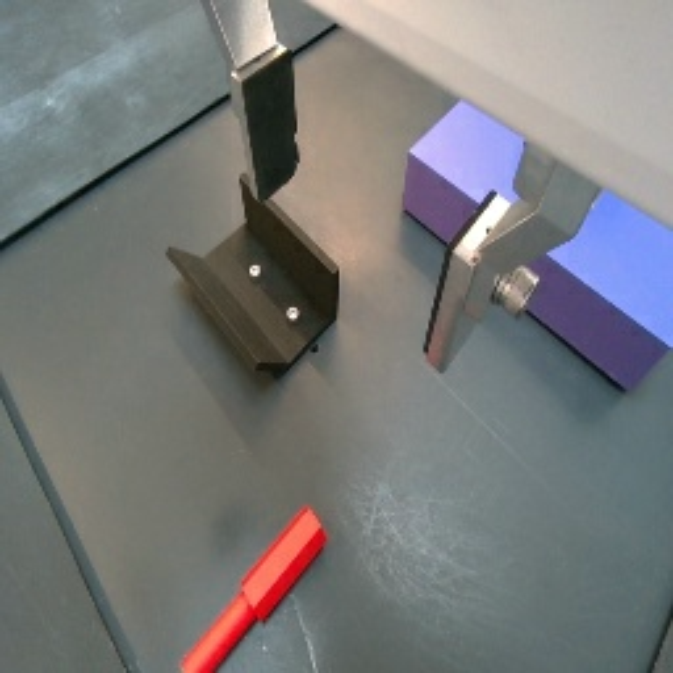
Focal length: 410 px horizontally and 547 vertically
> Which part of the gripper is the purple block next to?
The purple block is next to the gripper finger on the right, partly behind it.
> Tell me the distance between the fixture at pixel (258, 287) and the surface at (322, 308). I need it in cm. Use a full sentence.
Measured point to point, the fixture at pixel (258, 287) and the surface at (322, 308) are 5.8cm apart.
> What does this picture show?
A two-fingered gripper is held over a dark, scratched surface with a black metal holder, a red stick-like piece and a purple-blue block on it.
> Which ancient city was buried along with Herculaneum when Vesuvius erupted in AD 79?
Pompeii
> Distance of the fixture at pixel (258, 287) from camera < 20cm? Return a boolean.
false
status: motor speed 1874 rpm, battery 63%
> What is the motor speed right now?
The motor speed is 1874 rpm.
